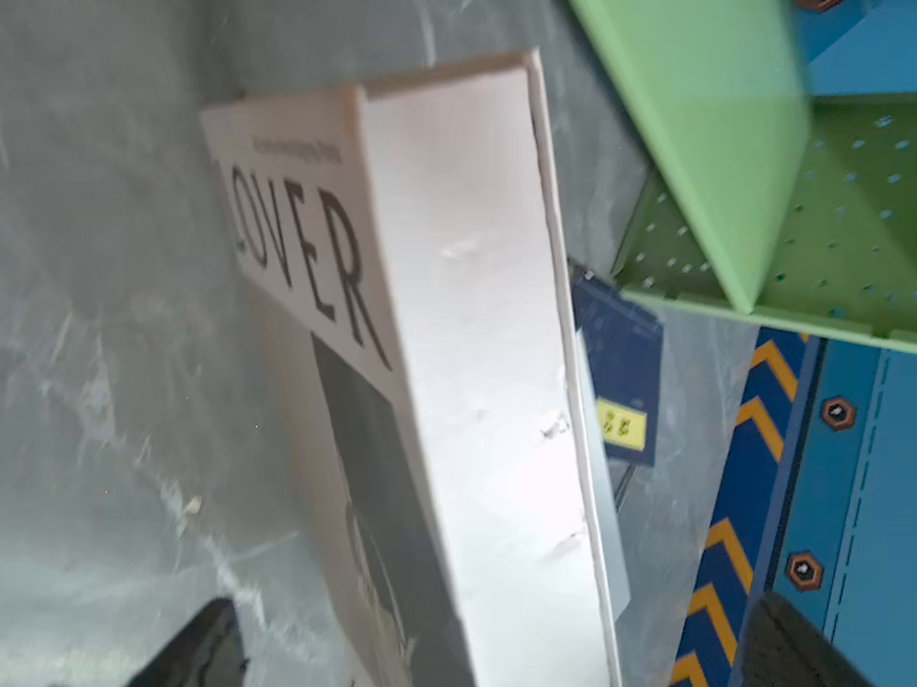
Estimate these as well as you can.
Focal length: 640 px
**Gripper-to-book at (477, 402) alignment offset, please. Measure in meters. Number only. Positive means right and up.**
[-0.003, 0.001]

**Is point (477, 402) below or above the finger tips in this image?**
above

